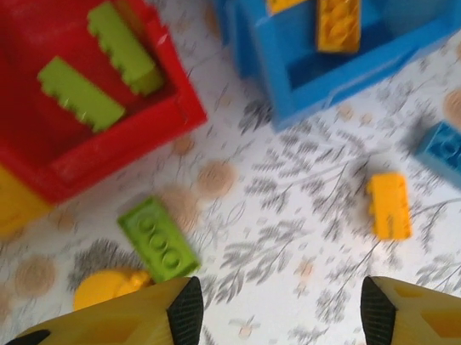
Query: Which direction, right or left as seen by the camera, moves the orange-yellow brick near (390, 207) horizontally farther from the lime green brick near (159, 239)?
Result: right
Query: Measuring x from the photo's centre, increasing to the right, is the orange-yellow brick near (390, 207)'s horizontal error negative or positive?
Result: positive
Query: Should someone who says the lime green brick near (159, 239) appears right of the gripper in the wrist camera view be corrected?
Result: yes
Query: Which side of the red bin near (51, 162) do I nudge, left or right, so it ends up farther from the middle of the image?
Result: right
